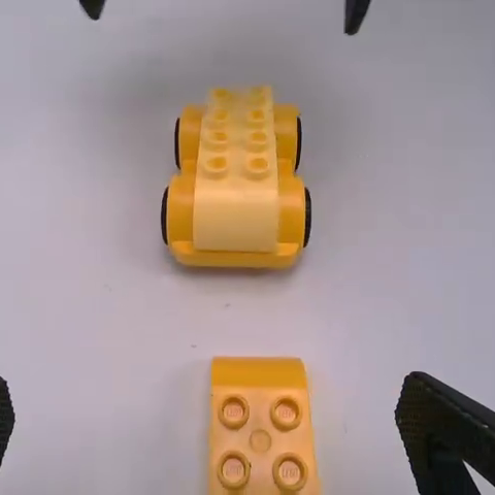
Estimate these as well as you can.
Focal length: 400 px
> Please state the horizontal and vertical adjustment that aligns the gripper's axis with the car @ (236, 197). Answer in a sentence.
To line the gripper up with the car @ (236, 197) in its own frame, it should move 1.2 centimetres to the right and 2.5 centimetres up.
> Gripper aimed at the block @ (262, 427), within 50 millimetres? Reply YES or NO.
YES
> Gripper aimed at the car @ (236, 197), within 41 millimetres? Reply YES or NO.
YES
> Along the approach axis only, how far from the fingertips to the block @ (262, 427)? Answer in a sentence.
Counting only the direction the gripper points, the block @ (262, 427) is ahead of the jaw tips by 1.5 centimetres.
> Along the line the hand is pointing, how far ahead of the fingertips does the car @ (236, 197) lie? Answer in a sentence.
In the pointing direction, the distance still to close between the jaws and the car @ (236, 197) is 7.3 centimetres.
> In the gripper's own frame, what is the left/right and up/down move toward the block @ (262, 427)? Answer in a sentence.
Aligning the claw with the block @ (262, 427) in the tool frame takes 1.7 centimetres to the right and 2.8 centimetres down.
